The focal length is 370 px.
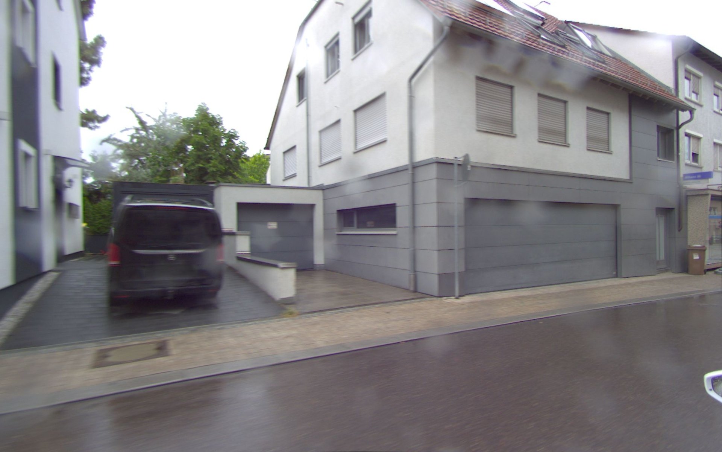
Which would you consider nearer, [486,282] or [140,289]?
[140,289]

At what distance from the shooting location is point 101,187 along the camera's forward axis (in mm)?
18162

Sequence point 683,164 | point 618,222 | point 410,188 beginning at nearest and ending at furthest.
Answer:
point 410,188 < point 618,222 < point 683,164

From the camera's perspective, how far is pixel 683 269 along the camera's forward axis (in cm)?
1429

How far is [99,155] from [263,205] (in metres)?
11.4

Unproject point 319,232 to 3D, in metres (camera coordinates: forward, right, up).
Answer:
(13.26, -1.60, -0.14)

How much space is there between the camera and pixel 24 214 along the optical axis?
6.75 m

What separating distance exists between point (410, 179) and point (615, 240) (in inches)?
322

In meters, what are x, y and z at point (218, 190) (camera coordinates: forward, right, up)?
(11.58, -4.54, 1.15)

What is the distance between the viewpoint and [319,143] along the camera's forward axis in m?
13.7

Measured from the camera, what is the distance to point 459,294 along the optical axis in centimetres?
827

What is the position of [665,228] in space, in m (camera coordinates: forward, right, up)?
(14.37, 11.70, -0.01)

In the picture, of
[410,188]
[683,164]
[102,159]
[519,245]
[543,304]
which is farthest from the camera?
[102,159]

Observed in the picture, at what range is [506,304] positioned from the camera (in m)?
7.49

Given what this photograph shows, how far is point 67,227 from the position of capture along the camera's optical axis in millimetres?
10663

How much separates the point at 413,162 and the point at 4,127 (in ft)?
24.4

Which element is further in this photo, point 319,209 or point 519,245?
point 319,209

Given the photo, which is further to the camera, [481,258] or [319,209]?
[319,209]

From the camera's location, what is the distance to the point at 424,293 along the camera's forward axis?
8335 millimetres

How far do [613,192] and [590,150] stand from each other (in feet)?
5.64

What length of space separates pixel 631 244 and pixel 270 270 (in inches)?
483

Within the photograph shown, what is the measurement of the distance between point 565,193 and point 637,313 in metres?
5.50

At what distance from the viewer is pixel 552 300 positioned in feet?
26.1
